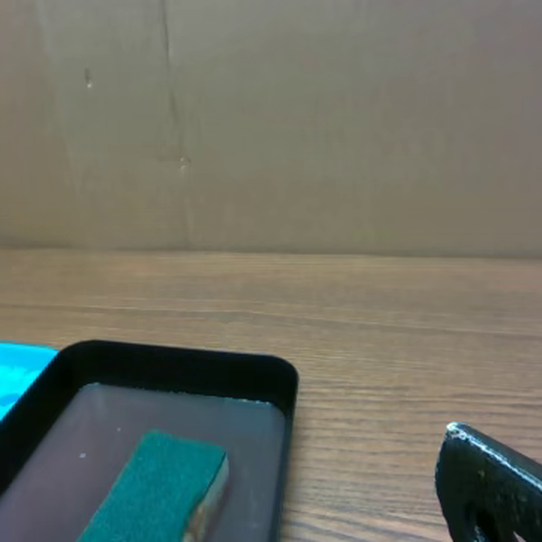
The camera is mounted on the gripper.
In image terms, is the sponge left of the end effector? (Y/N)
Y.
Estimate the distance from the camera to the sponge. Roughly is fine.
27 cm.
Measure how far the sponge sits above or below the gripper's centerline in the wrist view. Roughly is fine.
Down by 16 cm.
